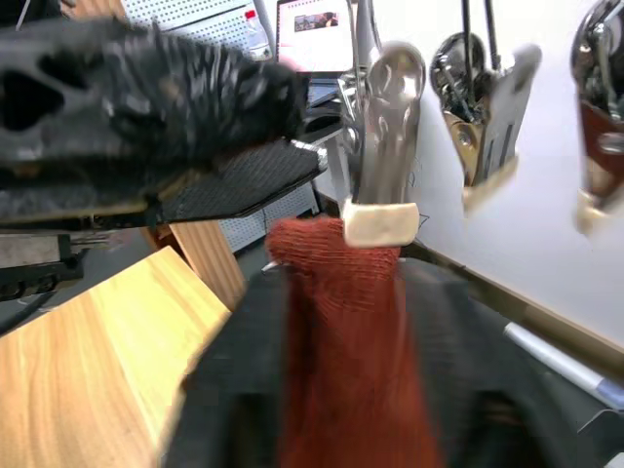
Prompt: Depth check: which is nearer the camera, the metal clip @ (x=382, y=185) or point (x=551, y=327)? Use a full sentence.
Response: Comparing the metal clip @ (x=382, y=185) with point (x=551, y=327), the nearer to the camera is the metal clip @ (x=382, y=185).

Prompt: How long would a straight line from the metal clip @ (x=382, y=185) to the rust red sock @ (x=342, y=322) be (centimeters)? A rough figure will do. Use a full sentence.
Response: The distance from the metal clip @ (x=382, y=185) to the rust red sock @ (x=342, y=322) is 4 centimeters.

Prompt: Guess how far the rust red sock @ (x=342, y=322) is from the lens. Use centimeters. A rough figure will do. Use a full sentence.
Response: The estimated depth of the rust red sock @ (x=342, y=322) from the camera is 9 centimeters.

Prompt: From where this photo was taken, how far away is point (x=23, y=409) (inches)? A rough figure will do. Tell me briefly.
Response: The depth of point (x=23, y=409) is 13 inches.

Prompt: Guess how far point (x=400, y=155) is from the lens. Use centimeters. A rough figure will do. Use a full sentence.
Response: The estimated depth of point (x=400, y=155) from the camera is 8 centimeters.

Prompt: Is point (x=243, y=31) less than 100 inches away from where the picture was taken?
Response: Yep.

